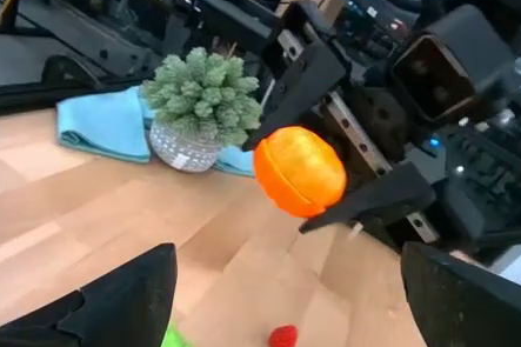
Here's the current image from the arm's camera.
From the gripper's perspective, how far above or below its aim is the red strawberry, in metres? A rough figure will do. Reply in plain English. You need 0.16 metres down.
Robot self-check: advance 0.075 metres in gripper direction; still short of the orange pumpkin-shaped toy? True or false? true
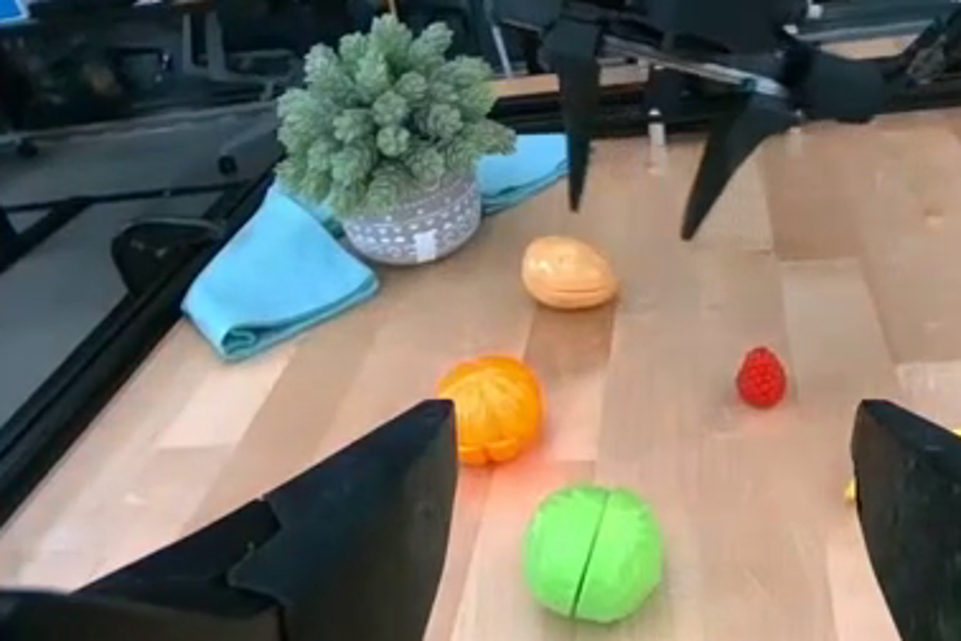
From the gripper's perspective, how far above or below its aim is the green fruit at <591, 550>, in metres? A rough figure will do. Reply in plain English. You need 0.12 metres down.
Robot self-check: advance 0.31 metres in gripper direction; still short of the green fruit at <591, 550>? True or false? false
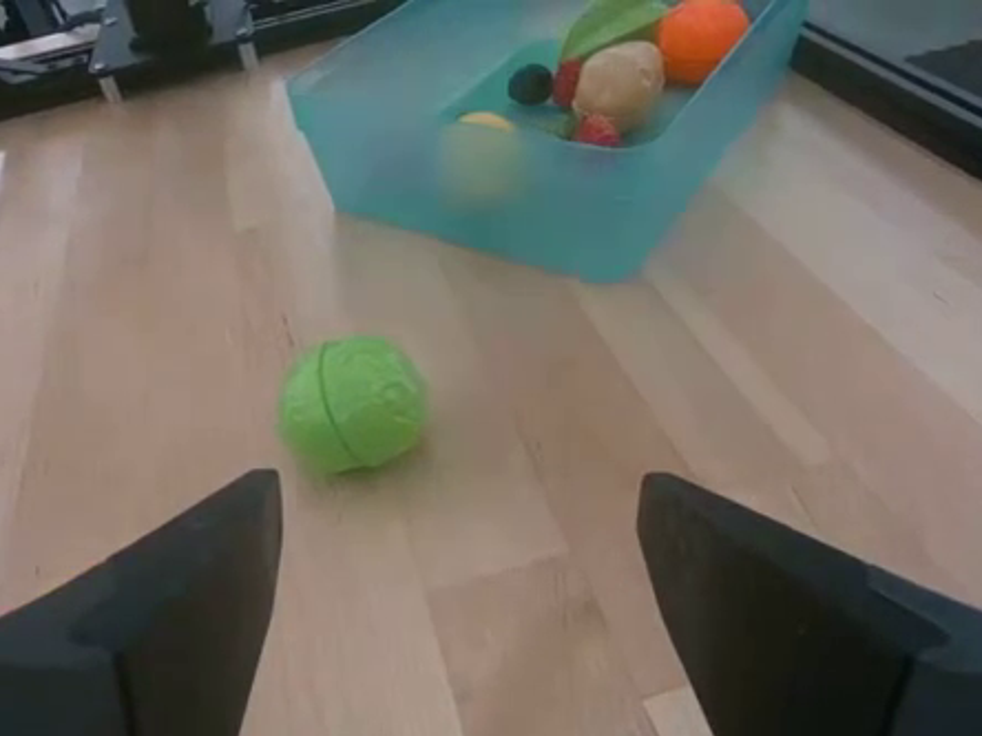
From the gripper's perspective, how far above or below its aim is the green leaf at <596, 32>, in metres? A rough figure will do. Reply in plain English. You need 0.10 metres up.
Robot self-check: advance 0.2 metres in gripper direction; still short of the green leaf at <596, 32>? True or false? true
